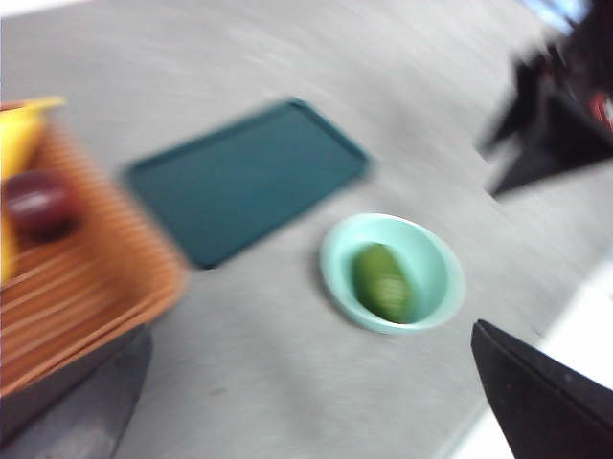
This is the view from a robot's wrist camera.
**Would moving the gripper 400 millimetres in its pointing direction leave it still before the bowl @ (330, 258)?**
no

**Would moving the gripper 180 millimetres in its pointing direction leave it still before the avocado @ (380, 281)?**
yes

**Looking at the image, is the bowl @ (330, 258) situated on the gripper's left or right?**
right

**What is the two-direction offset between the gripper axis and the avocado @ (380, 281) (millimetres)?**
right by 61 millimetres, then down by 115 millimetres

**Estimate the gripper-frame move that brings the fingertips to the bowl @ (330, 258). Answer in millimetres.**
right by 16 millimetres, then down by 101 millimetres, then forward by 277 millimetres

